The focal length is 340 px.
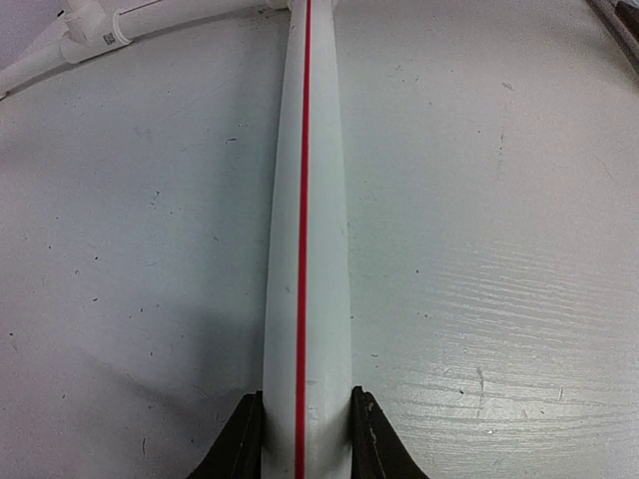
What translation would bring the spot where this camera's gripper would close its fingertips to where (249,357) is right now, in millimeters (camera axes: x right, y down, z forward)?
(-22, -9, 17)

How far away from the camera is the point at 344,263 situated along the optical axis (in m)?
0.12

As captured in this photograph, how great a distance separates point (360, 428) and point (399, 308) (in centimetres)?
4.9

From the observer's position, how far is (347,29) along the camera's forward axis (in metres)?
0.20

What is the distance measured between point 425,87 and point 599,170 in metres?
0.10

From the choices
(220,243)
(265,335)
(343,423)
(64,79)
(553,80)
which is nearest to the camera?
(343,423)

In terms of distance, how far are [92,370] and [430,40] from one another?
0.25 meters

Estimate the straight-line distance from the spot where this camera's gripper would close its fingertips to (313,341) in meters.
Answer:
0.02

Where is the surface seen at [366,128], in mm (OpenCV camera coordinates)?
(26, -49, 151)

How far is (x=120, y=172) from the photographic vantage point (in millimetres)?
160

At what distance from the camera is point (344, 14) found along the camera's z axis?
20.6 centimetres

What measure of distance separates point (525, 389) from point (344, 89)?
159 millimetres

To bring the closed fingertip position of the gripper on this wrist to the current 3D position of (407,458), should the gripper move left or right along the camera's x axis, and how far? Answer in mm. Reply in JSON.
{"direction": "right", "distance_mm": 19}

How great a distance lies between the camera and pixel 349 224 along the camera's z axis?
5.11 inches

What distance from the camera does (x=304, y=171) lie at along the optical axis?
0.408 ft

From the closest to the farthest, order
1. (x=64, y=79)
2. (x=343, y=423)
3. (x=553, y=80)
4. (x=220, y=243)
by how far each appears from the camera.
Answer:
(x=343, y=423) → (x=220, y=243) → (x=553, y=80) → (x=64, y=79)

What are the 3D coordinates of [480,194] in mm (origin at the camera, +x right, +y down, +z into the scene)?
(70, -16, 129)

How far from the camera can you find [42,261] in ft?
0.46

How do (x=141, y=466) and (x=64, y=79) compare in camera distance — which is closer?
(x=141, y=466)

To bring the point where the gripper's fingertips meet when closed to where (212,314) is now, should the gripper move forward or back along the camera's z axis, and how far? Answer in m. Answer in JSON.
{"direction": "forward", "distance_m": 0.026}

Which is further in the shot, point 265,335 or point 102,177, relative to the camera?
point 102,177

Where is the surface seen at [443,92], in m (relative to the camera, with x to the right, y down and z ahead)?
(0.069, -0.074, 0.158)

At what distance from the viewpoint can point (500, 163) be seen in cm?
13.4

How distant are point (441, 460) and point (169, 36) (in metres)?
0.31

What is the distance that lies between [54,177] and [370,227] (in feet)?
0.62

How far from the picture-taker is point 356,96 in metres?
0.16

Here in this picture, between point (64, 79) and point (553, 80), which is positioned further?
point (64, 79)
